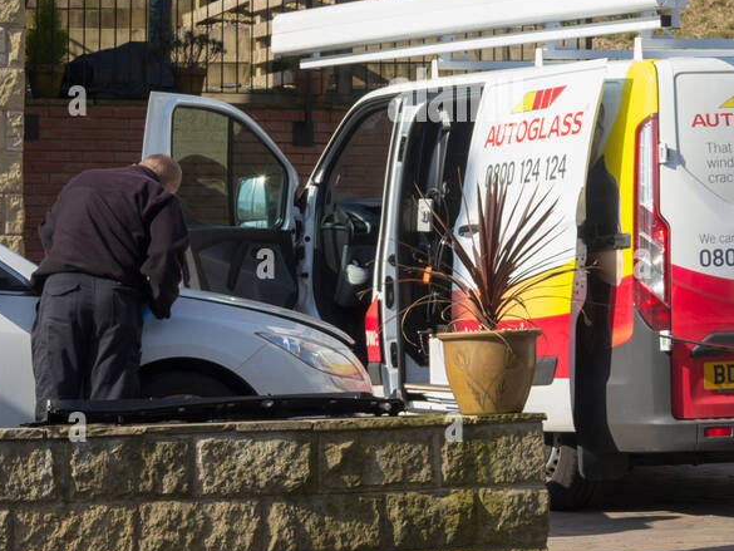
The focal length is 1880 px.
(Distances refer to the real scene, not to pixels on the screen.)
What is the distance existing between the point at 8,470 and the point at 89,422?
0.50 metres

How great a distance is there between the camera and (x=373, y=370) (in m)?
10.5

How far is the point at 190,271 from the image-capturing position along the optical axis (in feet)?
34.4

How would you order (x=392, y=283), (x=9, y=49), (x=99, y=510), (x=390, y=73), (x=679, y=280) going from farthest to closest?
1. (x=390, y=73)
2. (x=9, y=49)
3. (x=392, y=283)
4. (x=679, y=280)
5. (x=99, y=510)

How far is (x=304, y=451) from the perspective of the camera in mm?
7230

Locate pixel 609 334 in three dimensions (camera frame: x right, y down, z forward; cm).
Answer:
(114, 28, 881)

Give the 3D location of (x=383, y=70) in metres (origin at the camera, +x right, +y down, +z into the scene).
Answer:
(0.18, -2.27, 20.81)

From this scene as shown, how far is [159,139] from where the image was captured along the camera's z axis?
10.4m

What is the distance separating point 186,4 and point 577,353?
42.3 feet

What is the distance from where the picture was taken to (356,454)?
288 inches

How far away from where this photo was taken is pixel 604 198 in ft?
29.5

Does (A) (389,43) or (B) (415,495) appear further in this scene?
(A) (389,43)

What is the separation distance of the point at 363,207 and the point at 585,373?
3747 mm

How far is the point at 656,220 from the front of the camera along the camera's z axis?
8.63m

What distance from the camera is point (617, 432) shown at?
8758 mm

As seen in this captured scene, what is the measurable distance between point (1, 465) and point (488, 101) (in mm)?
3878

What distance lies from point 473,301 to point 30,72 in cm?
951

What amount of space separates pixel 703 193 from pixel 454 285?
1.38 m

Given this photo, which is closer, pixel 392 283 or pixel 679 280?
pixel 679 280

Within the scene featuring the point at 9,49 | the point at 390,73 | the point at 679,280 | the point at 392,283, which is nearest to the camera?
the point at 679,280

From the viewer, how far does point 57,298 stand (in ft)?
26.1

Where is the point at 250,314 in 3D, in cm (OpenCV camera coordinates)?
(-52, 17, 847)
